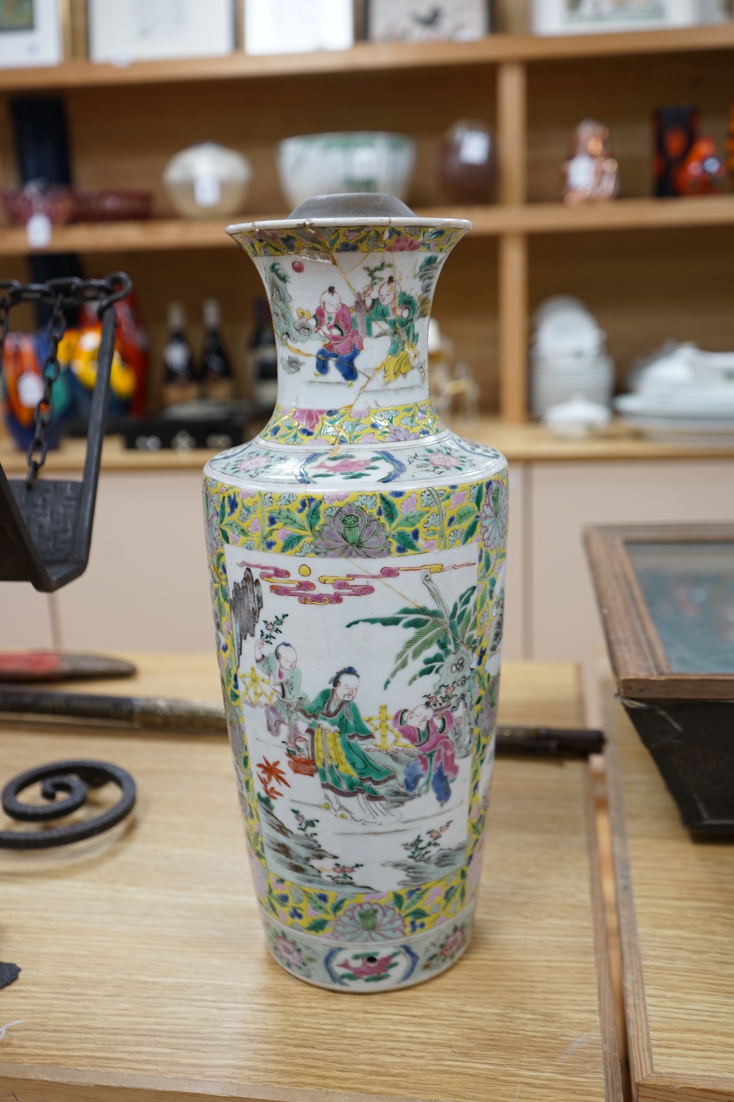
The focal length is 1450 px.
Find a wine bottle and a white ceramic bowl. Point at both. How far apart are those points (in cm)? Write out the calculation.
Wine bottle: pixel (263, 356), depth ~ 262.8 cm
White ceramic bowl: pixel (345, 164), depth ~ 227.3 cm
Gap in the image plane ~ 29.5 cm
Depth gap = 262.8 - 227.3 = 35.5 cm
Straight-line distance = sqrt(gap in the image plane**2 + depth gap**2) = sqrt(29.5**2 + 35.5**2) = 46.2 cm
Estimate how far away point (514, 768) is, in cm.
121.7
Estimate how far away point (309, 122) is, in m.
2.675
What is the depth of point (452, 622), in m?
0.901
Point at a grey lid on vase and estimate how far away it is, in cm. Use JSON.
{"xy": [352, 206], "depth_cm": 87.9}
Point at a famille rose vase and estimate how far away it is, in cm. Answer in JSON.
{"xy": [358, 608], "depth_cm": 87.8}
